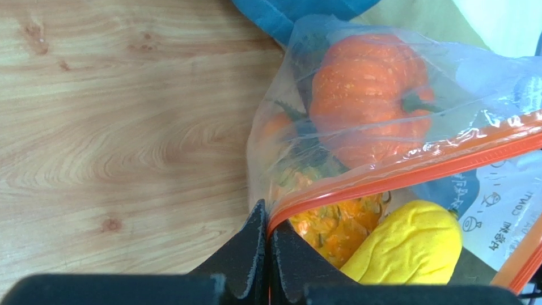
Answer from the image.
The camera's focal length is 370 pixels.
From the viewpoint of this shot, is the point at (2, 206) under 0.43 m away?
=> yes
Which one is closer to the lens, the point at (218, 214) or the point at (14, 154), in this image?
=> point at (14, 154)
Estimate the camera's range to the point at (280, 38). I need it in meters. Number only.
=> 0.359
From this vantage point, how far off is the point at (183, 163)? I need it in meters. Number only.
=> 0.351
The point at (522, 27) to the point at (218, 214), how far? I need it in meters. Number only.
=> 0.372
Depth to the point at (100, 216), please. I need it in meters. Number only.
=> 0.311
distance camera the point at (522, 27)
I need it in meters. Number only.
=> 0.388
